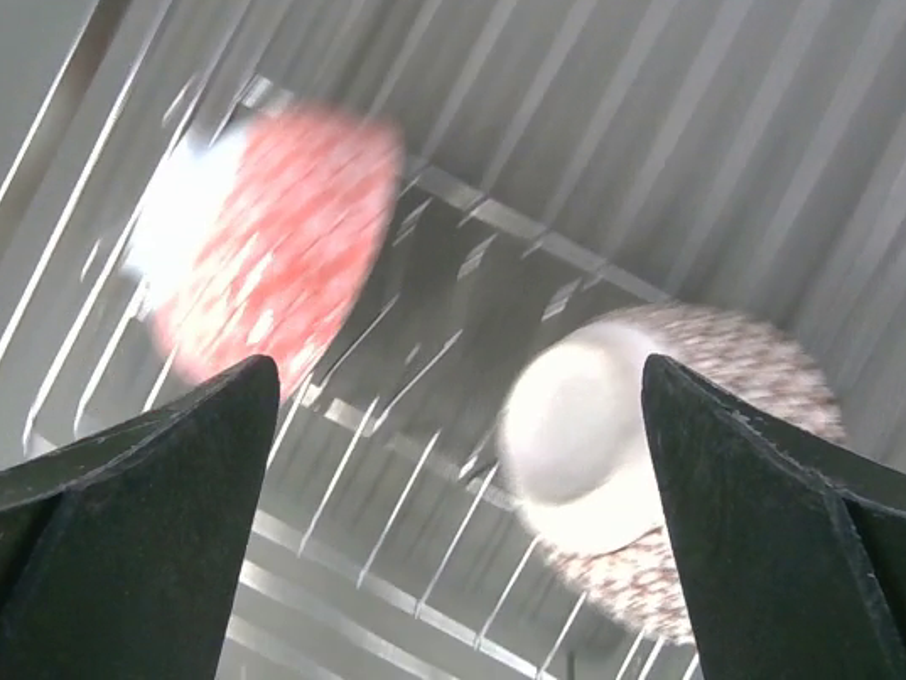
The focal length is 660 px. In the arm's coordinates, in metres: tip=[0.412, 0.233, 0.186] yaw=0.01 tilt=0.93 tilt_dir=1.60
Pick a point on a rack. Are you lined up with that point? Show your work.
Rack: pixel (695, 73)
Where the gripper would land if lowered straight down: (472, 342)
Offset right in the picture ≈ 0.102 m
Offset up in the picture ≈ 0.125 m
Picture right, in the arm's axes = (cos(yaw), sin(yaw)) = (cos(0.01), sin(0.01)) = (1.000, 0.010)
Picture up, in the arm's axes = (-sin(yaw), cos(yaw)) = (-0.010, 1.000)
Move = offset right × picture right + offset up × picture up = 0.102 × (1.000, 0.010) + 0.125 × (-0.010, 1.000) = (0.101, 0.126) m
Goal = tip + move = (0.412, 0.233) + (0.101, 0.126) = (0.513, 0.359) m
Length of the move = √(0.101² + 0.126²) = 0.161 m
Lined up (within 0.02 m)? 0.161 ≥ 0.02, so no
